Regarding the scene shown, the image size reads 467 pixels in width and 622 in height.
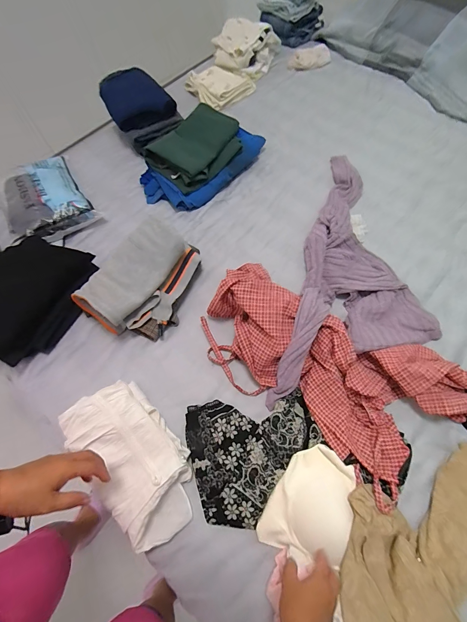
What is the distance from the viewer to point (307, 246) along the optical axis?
79.2cm

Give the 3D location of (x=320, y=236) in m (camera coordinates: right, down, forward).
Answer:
(0.219, -0.187, 0.764)

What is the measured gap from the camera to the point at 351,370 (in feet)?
2.060

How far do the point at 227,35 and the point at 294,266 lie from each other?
1.063m

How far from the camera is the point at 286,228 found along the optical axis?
0.845 m

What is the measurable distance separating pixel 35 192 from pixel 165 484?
33.27 inches

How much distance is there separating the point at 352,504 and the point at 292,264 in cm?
55.2

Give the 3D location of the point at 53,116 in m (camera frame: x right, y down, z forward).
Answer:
(-0.697, -0.757, 1.178)

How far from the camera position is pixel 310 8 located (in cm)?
126.6

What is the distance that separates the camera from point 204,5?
1006 millimetres

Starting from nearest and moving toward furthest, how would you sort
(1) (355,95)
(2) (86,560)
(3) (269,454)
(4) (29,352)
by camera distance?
1. (3) (269,454)
2. (4) (29,352)
3. (2) (86,560)
4. (1) (355,95)

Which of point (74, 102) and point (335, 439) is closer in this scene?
point (335, 439)

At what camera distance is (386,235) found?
2.782 ft

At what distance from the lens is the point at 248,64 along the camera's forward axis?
1187 mm

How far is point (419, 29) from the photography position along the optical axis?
108.4 cm

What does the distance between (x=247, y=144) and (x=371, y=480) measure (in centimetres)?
93.3

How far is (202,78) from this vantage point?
119.1 cm

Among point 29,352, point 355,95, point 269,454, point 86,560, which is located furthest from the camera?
point 355,95

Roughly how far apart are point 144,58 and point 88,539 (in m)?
1.645

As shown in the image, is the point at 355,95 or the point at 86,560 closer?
the point at 86,560

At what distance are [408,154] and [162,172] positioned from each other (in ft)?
2.540

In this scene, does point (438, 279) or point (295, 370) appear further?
point (438, 279)

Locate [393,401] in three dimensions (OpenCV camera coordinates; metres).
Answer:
(0.344, 0.194, 0.654)
